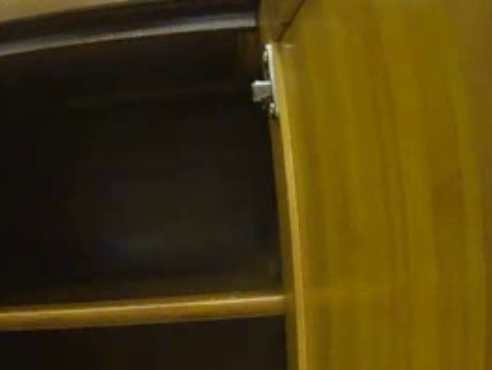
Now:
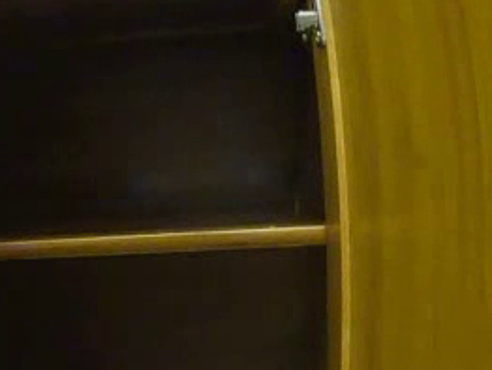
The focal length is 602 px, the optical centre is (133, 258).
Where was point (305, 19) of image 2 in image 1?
[260, 89]
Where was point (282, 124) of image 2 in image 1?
[258, 180]
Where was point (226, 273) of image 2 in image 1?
[206, 327]
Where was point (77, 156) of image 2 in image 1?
[58, 215]
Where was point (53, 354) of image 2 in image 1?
out of view
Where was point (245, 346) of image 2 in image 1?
out of view
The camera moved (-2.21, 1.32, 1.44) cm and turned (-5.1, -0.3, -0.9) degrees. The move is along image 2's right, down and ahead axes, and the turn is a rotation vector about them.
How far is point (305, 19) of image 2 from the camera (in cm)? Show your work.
Match in image 1: (260, 89)
Lens distortion: too large to triangulate
Estimated depth ~ 37.0 cm
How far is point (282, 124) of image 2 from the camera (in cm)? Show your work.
Match in image 1: (258, 180)
Lens distortion: too large to triangulate
Estimated depth ~ 76.8 cm
